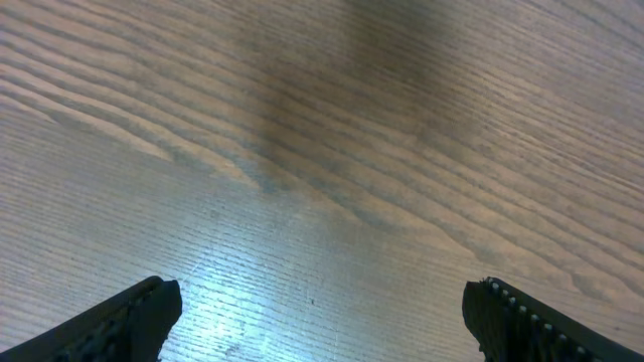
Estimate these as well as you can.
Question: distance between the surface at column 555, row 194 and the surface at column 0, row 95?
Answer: 38.5 centimetres

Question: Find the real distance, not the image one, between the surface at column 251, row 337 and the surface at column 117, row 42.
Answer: 21.4 centimetres

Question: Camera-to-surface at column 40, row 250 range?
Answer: 20.7 centimetres

